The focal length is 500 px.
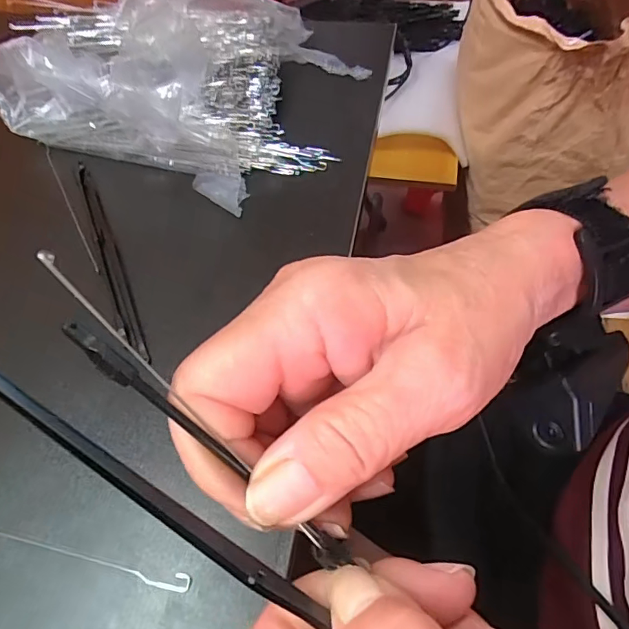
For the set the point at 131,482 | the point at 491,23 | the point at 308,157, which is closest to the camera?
the point at 131,482

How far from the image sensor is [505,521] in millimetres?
280

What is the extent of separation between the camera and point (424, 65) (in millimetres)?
879

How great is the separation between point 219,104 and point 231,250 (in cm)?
11.0

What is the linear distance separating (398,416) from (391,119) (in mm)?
779

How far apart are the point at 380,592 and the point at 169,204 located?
0.31m

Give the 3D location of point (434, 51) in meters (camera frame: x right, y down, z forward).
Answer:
(0.225, -0.493, 0.930)

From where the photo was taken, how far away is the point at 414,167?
0.77 meters

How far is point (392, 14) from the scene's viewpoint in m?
0.94

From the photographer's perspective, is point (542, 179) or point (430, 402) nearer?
point (430, 402)

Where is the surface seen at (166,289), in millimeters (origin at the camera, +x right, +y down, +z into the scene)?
(-115, -19, 384)

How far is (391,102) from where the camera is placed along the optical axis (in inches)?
31.82

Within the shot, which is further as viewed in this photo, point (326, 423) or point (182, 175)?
point (182, 175)

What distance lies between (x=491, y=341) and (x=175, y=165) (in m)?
0.29

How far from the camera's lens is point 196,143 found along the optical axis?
360mm

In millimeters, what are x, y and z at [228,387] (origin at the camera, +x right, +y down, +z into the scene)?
(-22, 19, 127)

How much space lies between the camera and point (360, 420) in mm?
125

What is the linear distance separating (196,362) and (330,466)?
4.3 centimetres

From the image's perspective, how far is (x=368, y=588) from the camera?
12.5cm

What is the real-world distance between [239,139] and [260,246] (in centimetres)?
8.0

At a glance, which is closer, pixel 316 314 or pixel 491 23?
pixel 316 314

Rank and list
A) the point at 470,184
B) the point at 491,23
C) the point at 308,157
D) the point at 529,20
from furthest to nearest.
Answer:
the point at 470,184 > the point at 491,23 > the point at 529,20 > the point at 308,157

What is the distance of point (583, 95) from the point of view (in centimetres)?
58.6
